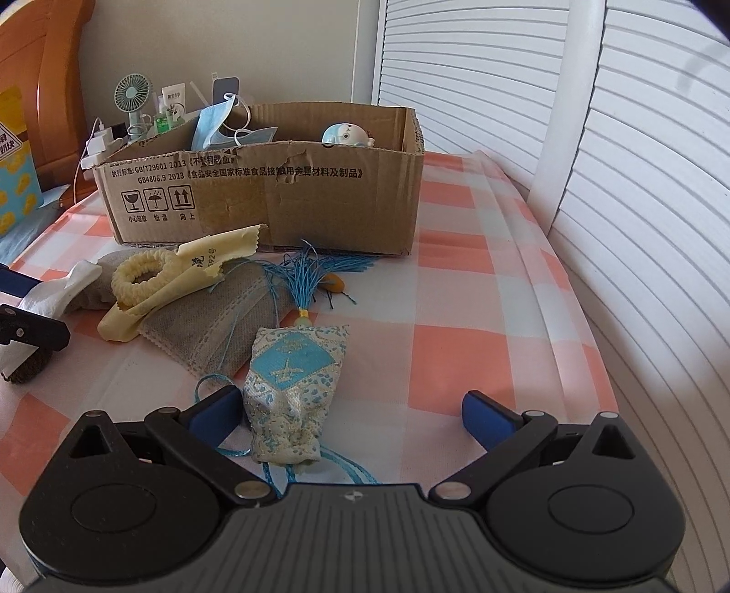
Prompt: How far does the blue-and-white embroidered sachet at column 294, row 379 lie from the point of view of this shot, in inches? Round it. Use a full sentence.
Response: The blue-and-white embroidered sachet at column 294, row 379 lies at roughly 5 inches from the camera.

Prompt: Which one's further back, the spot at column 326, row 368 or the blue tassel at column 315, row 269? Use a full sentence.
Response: Between the spot at column 326, row 368 and the blue tassel at column 315, row 269, the more distant from the lens is the blue tassel at column 315, row 269.

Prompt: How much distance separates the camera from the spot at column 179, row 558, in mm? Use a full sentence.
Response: The z-distance from the camera to the spot at column 179, row 558 is 35 millimeters.

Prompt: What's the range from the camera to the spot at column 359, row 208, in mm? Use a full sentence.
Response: The range from the camera to the spot at column 359, row 208 is 209 millimeters.

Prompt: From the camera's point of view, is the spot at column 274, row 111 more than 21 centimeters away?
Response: yep

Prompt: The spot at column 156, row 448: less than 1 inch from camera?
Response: nope

